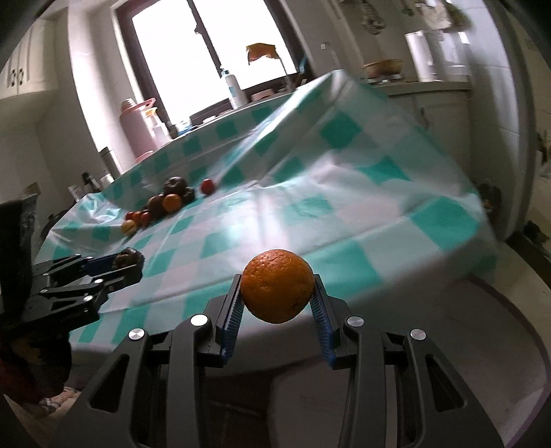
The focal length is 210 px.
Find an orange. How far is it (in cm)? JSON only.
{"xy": [278, 280], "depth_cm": 9.5}
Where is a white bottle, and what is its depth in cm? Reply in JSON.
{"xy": [238, 98], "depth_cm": 102.6}
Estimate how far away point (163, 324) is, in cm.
16.7
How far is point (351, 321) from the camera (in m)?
0.07
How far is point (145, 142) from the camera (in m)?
0.73
